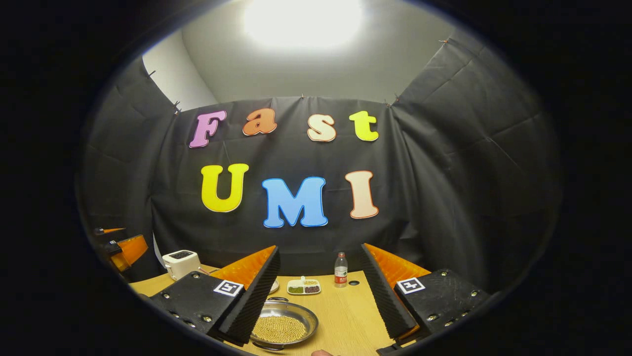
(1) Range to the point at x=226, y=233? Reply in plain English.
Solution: The depth of the point at x=226, y=233 is 77.2 centimetres.
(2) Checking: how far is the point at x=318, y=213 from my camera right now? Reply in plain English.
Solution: The photo places the point at x=318, y=213 at a depth of 83.5 centimetres.
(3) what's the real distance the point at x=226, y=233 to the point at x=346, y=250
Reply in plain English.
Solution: The segment joining the point at x=226, y=233 and the point at x=346, y=250 has a length of 69.8 centimetres.
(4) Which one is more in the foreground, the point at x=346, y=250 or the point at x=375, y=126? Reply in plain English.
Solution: The nearer to the camera, of the point at x=346, y=250 and the point at x=375, y=126, is the point at x=346, y=250.
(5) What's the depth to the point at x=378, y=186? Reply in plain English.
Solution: As far as I can tell, the point at x=378, y=186 is 88.6 centimetres from the camera.
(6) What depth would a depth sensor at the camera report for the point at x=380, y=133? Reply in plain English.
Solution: The point at x=380, y=133 lies at roughly 99.1 centimetres from the camera.
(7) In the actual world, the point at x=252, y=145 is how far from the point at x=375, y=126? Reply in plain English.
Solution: From the point at x=252, y=145 to the point at x=375, y=126 it is 84.6 centimetres.
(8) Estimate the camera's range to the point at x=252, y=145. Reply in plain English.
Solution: The camera sees the point at x=252, y=145 at a depth of 90.3 centimetres.
